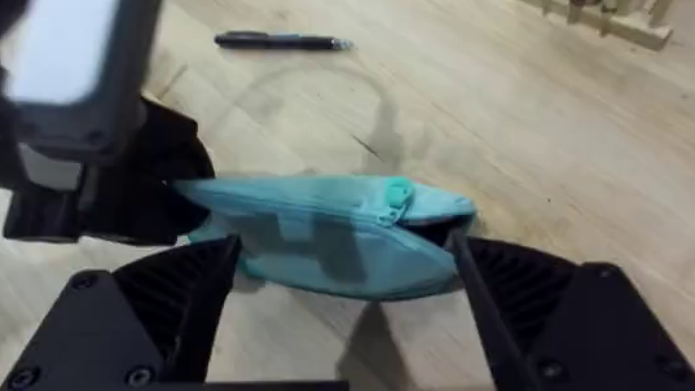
[request] Given the point at 620,233 and the point at 26,110, return the one farther from the camera.
[reply] The point at 620,233
[request] Given the point at 96,101 and the point at 11,162, return the one farther from the camera.
[reply] The point at 11,162
[request] Given the point at 337,372 and the point at 416,34, return the one farther from the camera.
[reply] The point at 416,34
[request] The point at 414,294 is how far from the camera? A rough figure will do.
[reply] About 346 mm
